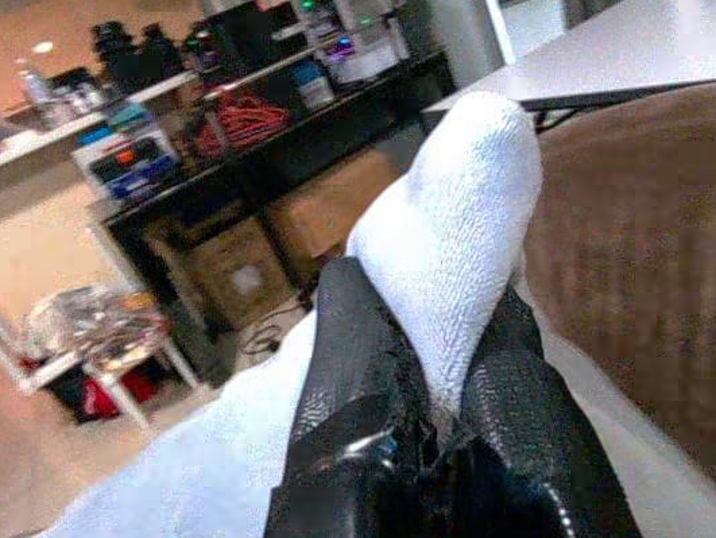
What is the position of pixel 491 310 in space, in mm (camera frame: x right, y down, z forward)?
(17, 5, 70)

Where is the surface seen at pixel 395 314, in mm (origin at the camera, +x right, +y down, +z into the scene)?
(5, 6, 74)

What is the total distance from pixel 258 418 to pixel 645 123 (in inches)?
23.65

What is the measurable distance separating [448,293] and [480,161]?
0.71 inches

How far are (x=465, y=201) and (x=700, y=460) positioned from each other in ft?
2.083

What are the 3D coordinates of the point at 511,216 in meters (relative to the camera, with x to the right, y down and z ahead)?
(0.020, -0.007, 0.071)

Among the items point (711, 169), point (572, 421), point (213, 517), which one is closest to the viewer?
point (572, 421)

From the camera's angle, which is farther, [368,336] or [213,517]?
[213,517]

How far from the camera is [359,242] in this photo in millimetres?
85

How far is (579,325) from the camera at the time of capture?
628 mm

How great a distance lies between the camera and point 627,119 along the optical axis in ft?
1.932

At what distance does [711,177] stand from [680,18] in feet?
1.811

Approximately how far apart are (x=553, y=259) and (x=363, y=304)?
60.3cm

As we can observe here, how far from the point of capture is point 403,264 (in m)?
0.075

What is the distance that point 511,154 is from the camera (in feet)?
0.235

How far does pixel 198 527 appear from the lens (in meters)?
0.093

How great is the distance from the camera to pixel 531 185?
0.245 ft

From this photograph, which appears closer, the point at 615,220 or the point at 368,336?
the point at 368,336

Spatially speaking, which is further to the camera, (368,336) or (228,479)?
(228,479)

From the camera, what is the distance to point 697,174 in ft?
1.655

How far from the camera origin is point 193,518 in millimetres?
95

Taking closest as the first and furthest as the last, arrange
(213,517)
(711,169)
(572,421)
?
(572,421), (213,517), (711,169)

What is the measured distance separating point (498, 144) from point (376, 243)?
22 millimetres
